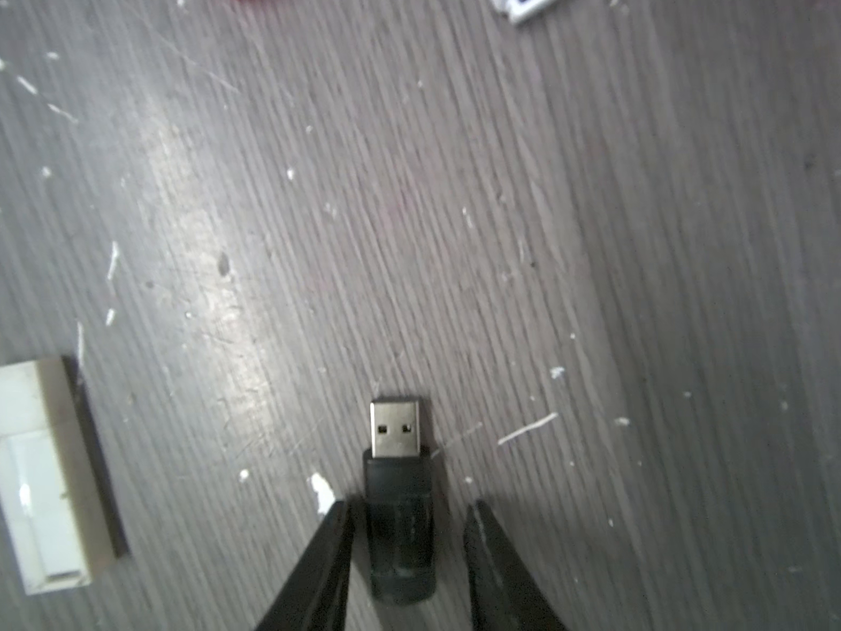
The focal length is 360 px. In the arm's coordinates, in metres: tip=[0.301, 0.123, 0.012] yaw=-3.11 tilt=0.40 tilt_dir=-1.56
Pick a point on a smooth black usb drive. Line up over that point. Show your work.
Smooth black usb drive: at (398, 462)
Spot straight below the gripper: (419, 517)
Offset right in the picture ≈ -0.005 m
Offset up in the picture ≈ 0.018 m
Picture right, in the arm's axes = (cos(yaw), sin(yaw)) = (cos(-3.11), sin(-3.11)) = (-1.000, -0.032)
Picture up, in the arm's axes = (-sin(yaw), cos(yaw)) = (0.032, -1.000)
Move = offset right × picture right + offset up × picture up = -0.005 × (-1.000, -0.032) + 0.018 × (0.032, -1.000) = (0.006, -0.018) m
New position = tip + move = (0.301, 0.123) + (0.006, -0.018) = (0.307, 0.105) m
Distance to move = √(0.006² + (-0.018)²) = 0.019 m
Lined up before moving (within 0.02 m)? 0.019 < 0.02, so yes
